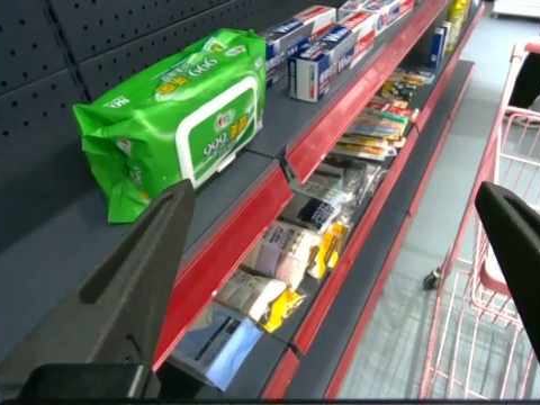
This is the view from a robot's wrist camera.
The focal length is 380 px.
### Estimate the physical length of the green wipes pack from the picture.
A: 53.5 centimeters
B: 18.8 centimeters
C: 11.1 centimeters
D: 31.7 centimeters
B

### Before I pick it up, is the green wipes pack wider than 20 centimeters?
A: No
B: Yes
A

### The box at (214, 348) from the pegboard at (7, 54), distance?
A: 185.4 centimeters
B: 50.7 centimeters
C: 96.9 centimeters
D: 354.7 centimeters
B

